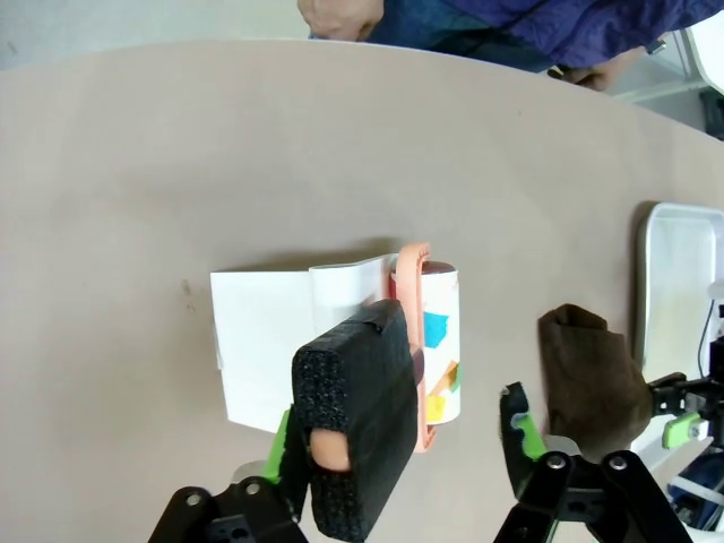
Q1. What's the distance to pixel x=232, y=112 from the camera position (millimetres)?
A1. 245

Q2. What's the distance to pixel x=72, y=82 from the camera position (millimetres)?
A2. 202

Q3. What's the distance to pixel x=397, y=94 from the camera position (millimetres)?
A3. 283

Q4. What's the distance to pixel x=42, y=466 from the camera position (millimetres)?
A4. 212

